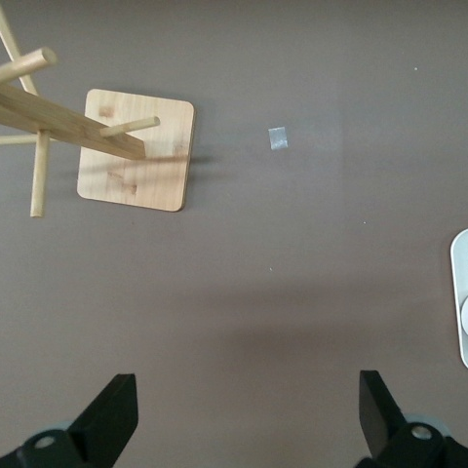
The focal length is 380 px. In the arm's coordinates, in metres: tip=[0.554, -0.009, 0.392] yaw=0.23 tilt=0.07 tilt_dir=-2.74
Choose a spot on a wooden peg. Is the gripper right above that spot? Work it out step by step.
Wooden peg: pixel (31, 62)
Where the gripper would land: (285, 253)
Error right in the picture ~ -0.137 m
Error up in the picture ~ 0.164 m
Picture right, in the arm's axes = (cos(yaw), sin(yaw)) = (cos(0.23), sin(0.23)) = (0.974, 0.228)
Picture up, in the arm's axes = (-sin(yaw), cos(yaw)) = (-0.228, 0.974)
Move = error right * picture right + error up * picture up = -0.137 * (0.974, 0.228) + 0.164 * (-0.228, 0.974) = (-0.171, 0.128) m
Goal = tip + move = (0.554, -0.009) + (-0.171, 0.128) = (0.383, 0.119) m
Length of the move = sqrt((-0.171)**2 + 0.128**2) = 0.214 m
Lined up (within 0.02 m)? 0.214 >= 0.02, so no
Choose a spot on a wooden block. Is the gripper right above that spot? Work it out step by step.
Wooden block: pixel (150, 182)
Where the gripper would land: (285, 253)
Error right in the picture ~ -0.195 m
Error up in the picture ~ 0.108 m
Picture right, in the arm's axes = (cos(yaw), sin(yaw)) = (cos(0.23), sin(0.23)) = (0.974, 0.228)
Picture up, in the arm's axes = (-sin(yaw), cos(yaw)) = (-0.228, 0.974)
Move = error right * picture right + error up * picture up = -0.195 * (0.974, 0.228) + 0.108 * (-0.228, 0.974) = (-0.215, 0.061) m
Goal = tip + move = (0.554, -0.009) + (-0.215, 0.061) = (0.339, 0.052) m
Length of the move = sqrt((-0.215)**2 + 0.061**2) = 0.223 m
Lined up (within 0.02 m)? 0.223 >= 0.02, so no
